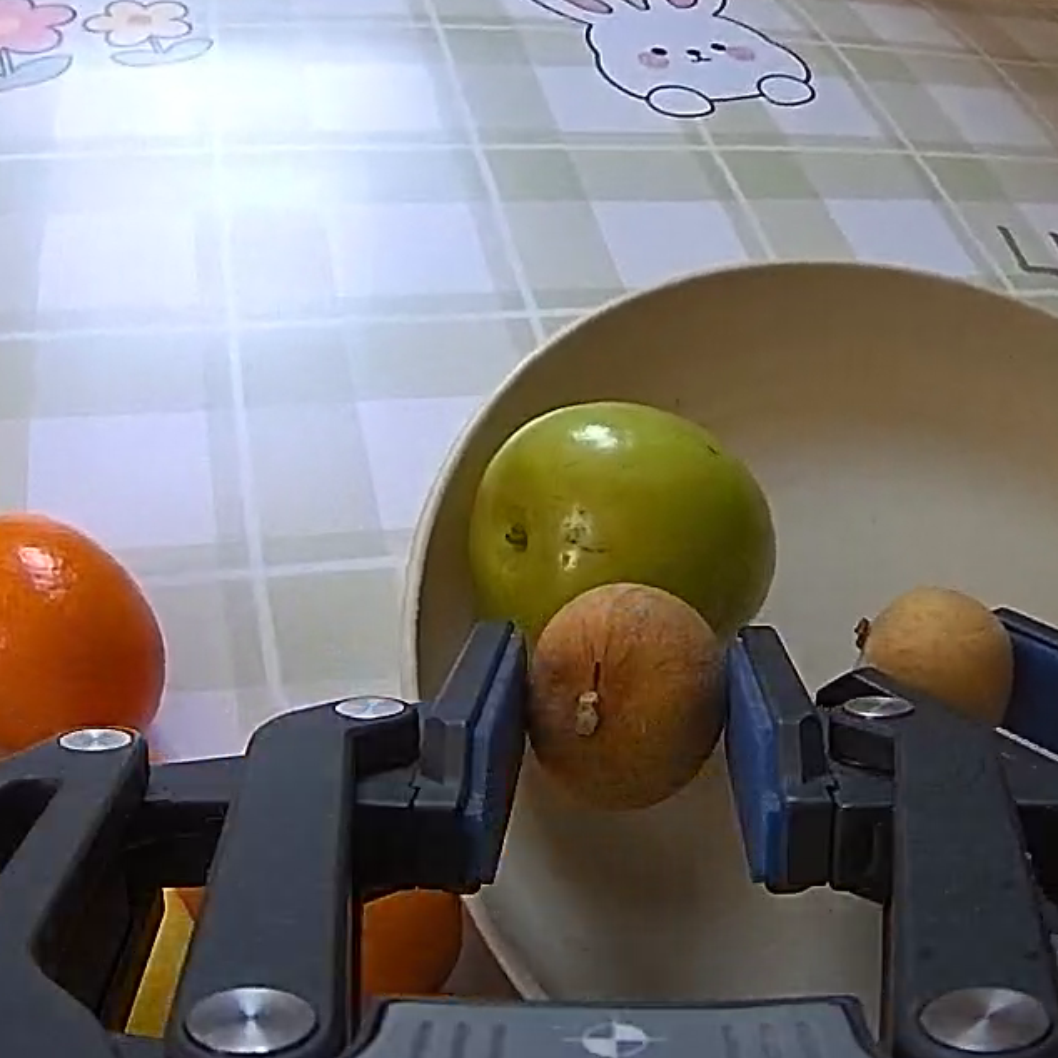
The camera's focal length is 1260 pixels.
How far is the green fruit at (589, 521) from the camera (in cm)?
19.7
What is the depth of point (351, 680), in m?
0.202
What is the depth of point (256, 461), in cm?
22.9
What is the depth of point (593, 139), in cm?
32.9
